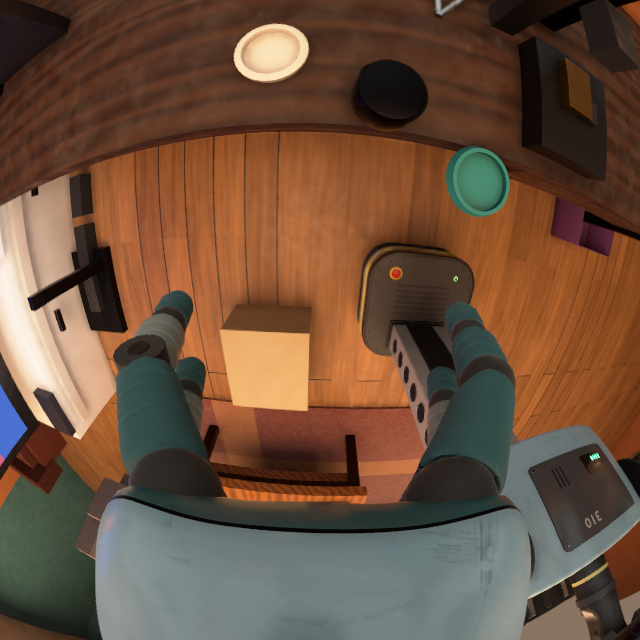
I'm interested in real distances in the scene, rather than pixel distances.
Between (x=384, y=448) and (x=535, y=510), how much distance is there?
5.464 feet

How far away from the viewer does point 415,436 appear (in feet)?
5.498

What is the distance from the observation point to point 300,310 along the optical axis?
1.231m

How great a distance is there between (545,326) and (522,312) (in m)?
0.270

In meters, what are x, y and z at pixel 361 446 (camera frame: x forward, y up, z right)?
(1.712, -0.856, 0.281)

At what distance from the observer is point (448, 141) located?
0.298 meters

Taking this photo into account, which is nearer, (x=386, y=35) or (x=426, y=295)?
(x=386, y=35)

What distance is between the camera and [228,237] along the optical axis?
3.678 ft

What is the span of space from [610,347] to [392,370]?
6.910 ft

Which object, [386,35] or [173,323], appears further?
[386,35]

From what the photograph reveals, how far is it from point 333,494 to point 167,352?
4.861ft

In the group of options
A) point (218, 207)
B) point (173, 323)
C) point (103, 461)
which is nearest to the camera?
point (173, 323)

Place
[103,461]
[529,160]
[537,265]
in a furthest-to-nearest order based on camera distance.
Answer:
1. [103,461]
2. [537,265]
3. [529,160]

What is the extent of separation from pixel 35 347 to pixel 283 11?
161.4cm

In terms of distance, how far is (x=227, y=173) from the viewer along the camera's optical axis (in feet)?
3.256

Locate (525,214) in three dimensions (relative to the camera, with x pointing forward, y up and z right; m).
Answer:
(1.025, 0.523, 1.019)

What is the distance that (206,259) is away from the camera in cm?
116.5

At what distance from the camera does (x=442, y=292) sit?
968 mm

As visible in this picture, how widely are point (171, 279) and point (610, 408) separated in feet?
14.410

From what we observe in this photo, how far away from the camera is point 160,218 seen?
1.068 metres

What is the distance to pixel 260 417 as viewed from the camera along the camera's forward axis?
1586mm

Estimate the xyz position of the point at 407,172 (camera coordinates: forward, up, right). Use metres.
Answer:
(0.986, 0.611, 0.362)

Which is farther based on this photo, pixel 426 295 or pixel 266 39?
pixel 426 295
